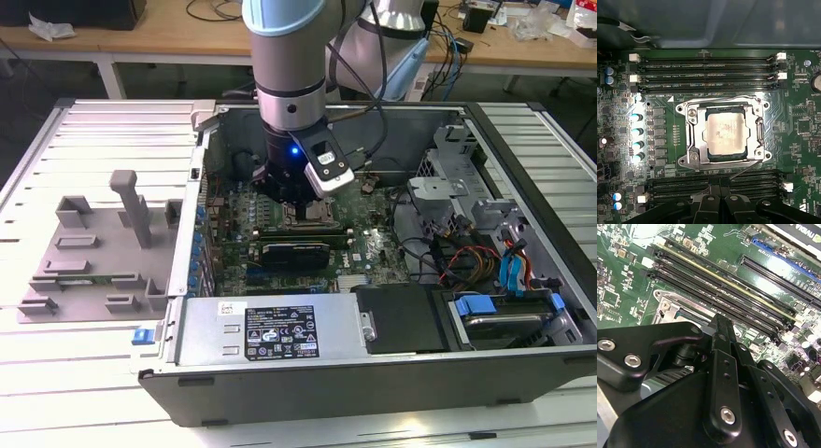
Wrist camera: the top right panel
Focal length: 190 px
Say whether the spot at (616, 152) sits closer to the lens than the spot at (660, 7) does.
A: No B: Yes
A: No

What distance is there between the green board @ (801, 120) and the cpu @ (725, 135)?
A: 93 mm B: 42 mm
A: 93 mm

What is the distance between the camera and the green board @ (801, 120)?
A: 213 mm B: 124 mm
A: 213 mm

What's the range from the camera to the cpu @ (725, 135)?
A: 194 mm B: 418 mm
A: 194 mm

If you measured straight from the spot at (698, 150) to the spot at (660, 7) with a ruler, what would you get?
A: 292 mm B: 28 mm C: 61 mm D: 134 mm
D: 134 mm

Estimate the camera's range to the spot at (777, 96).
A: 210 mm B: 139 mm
A: 210 mm

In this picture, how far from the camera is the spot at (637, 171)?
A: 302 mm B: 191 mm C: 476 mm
B: 191 mm

